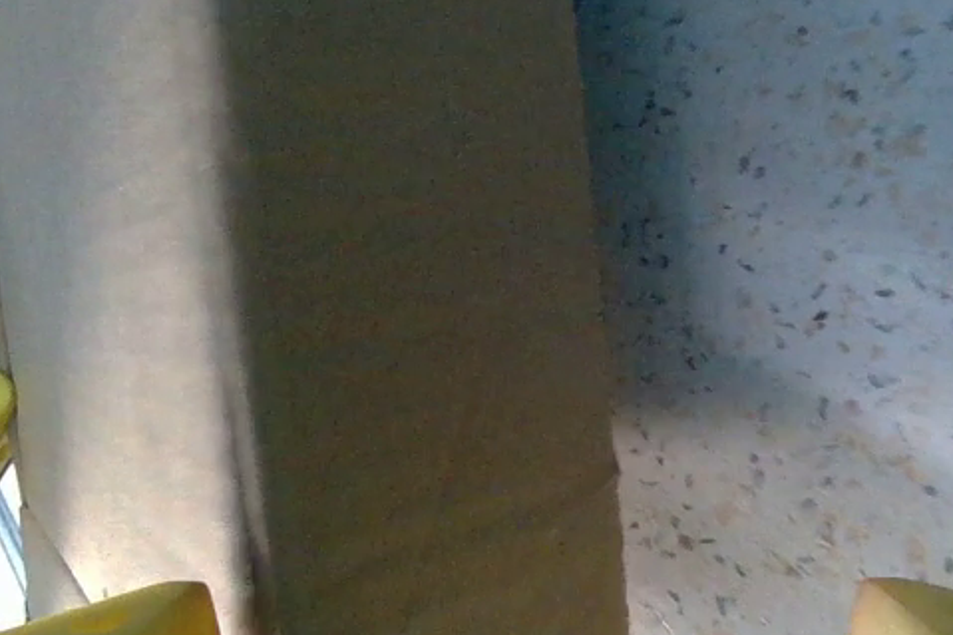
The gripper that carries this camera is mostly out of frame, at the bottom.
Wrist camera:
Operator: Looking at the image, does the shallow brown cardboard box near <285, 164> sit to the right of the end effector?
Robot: nope
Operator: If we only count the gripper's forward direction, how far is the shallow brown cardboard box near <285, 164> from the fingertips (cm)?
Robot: 1.8 cm
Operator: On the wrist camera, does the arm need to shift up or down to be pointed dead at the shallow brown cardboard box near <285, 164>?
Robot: up
